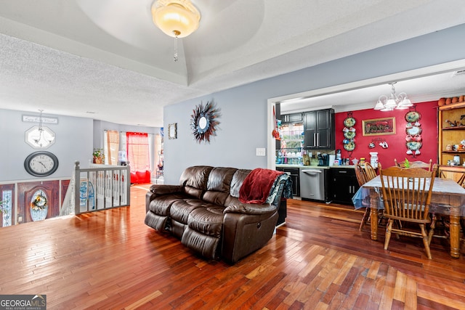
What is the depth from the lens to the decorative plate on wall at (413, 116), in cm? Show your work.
Edge pixels: (404, 116), (420, 116)
Real size across the line of sight: about 34.8 cm
Size in pixels = 420 - 404 = 16 px
Focal length: about 210 px
Depth = focal length * real size / size in pixels = 210 * 34.8 / 16 = 456.7 cm
